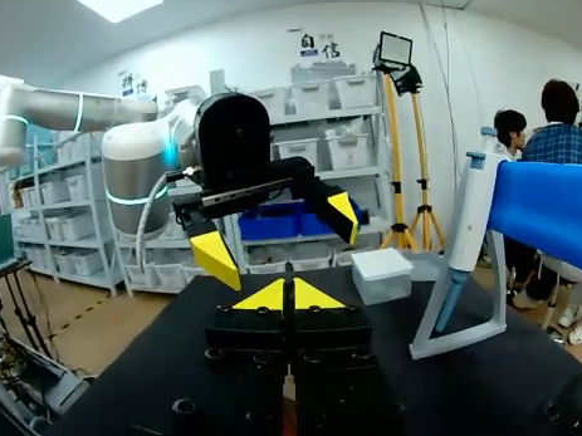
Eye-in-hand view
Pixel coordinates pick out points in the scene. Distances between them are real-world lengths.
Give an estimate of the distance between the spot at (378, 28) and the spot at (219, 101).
262.9cm
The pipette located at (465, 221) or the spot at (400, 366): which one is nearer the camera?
the pipette located at (465, 221)
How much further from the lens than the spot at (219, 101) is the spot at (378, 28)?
177.5cm
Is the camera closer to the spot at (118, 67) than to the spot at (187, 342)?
no
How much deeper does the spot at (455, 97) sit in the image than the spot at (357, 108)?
38.0cm
